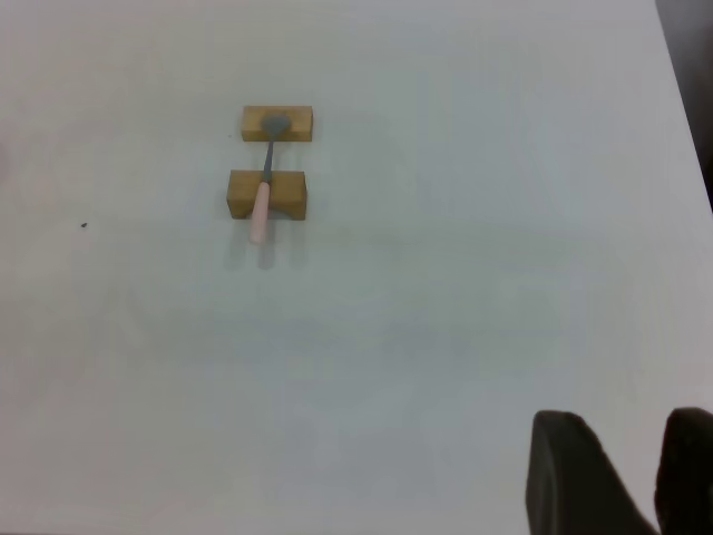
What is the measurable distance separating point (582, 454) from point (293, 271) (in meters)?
0.44

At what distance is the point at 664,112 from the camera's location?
2.038ft

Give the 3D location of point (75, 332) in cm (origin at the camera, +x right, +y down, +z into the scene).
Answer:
(-20.7, 4.5, 51.3)

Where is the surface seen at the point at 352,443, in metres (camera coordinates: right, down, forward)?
(0.001, 0.118, 0.472)

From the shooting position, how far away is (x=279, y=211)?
0.56m

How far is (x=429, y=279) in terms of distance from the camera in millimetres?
536

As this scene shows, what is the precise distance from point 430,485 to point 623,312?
7.94 inches

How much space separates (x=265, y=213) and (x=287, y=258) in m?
0.05

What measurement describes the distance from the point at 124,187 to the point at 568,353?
1.264 feet

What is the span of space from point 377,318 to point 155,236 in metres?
0.19

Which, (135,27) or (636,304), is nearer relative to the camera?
(636,304)

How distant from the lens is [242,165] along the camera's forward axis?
592mm

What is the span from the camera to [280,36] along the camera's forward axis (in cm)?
67.0

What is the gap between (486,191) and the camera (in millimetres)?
578

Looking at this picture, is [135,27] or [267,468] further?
[135,27]

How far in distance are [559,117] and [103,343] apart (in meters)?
0.43

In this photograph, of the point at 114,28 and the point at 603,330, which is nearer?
the point at 603,330

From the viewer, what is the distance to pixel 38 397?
48.8 centimetres

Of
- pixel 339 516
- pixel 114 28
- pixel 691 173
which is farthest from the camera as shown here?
pixel 114 28

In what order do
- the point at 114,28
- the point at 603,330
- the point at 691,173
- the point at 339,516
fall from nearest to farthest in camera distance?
the point at 339,516 < the point at 603,330 < the point at 691,173 < the point at 114,28

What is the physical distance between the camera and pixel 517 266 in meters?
0.54

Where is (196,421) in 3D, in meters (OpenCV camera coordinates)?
(-0.108, 0.105, 0.479)

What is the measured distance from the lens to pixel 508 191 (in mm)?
578
